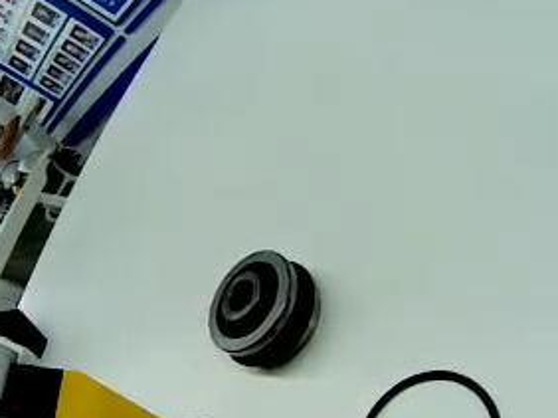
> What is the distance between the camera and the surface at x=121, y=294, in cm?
The surface at x=121, y=294 sits about 27.6 cm away.
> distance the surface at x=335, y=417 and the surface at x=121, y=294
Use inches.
~8.1 in
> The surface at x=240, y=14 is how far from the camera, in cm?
Around 47.3 cm.
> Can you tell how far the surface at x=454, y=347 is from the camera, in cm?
The camera is 10.7 cm from the surface at x=454, y=347.
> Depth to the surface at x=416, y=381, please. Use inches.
I'd estimate 4.2 in.
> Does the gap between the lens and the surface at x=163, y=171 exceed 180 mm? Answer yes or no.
Yes
